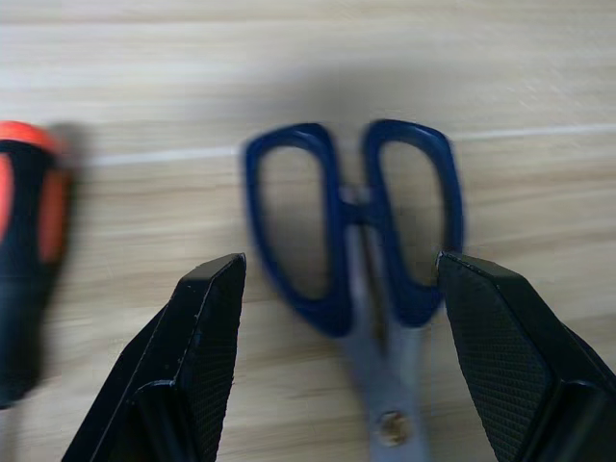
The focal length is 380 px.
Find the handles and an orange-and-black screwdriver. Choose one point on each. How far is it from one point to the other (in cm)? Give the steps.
Handles: at (350, 226), depth ≈ 14.5 cm
Orange-and-black screwdriver: at (24, 269), depth ≈ 12.1 cm
Difference across the image ≈ 10.9 cm
Depth difference = 14.5 - 12.1 = 2.4 cm
Distance = sqrt(difference across the image^2 + depth difference^2) = sqrt(10.9^2 + 2.4^2) = 11.2 cm
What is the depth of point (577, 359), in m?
0.061
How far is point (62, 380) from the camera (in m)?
0.127
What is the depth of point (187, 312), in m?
0.069
